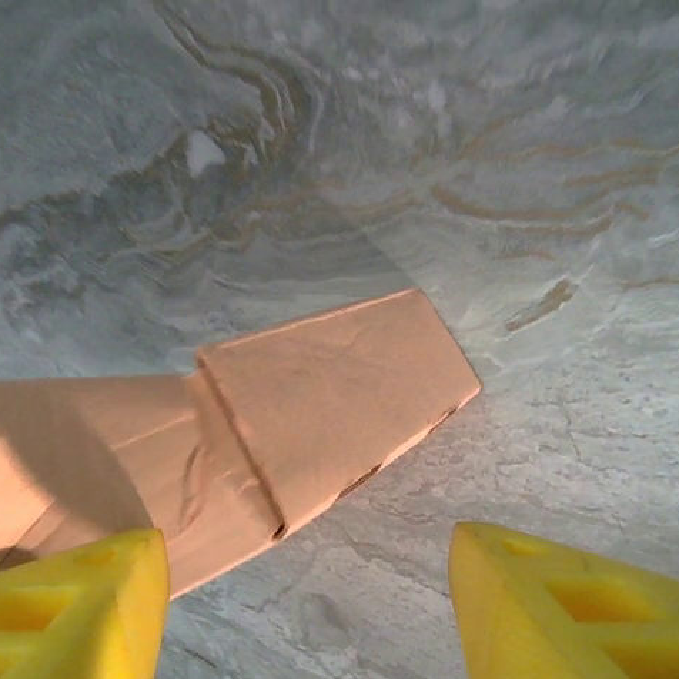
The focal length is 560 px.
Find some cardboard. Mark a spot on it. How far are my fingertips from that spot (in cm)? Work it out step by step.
Where the fingertips would meet: pixel (309, 553), depth ≈ 9.3 cm
Cardboard: pixel (226, 455), depth ≈ 11.2 cm
Ahead = object depth - fingertip depth = 11.2 - 9.3 = 1.9 cm
Right of the fingertips ≈ -1.6 cm
Down from the fingertips ≈ -1.3 cm
Distance = √(ahead² + right² + down²) = √(1.9² + (-1.6)² + (-1.3)²) = 2.8 cm
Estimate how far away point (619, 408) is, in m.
0.161
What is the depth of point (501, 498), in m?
0.191
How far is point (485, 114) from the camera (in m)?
0.163
